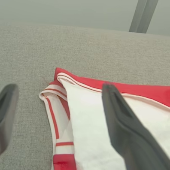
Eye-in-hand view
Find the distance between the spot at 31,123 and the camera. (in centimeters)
about 24 cm
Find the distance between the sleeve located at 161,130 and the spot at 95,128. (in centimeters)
about 7 cm
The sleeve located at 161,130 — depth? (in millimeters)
about 239 mm
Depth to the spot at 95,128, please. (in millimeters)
about 220 mm
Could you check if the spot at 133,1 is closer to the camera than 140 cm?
yes
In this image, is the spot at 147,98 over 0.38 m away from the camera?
no
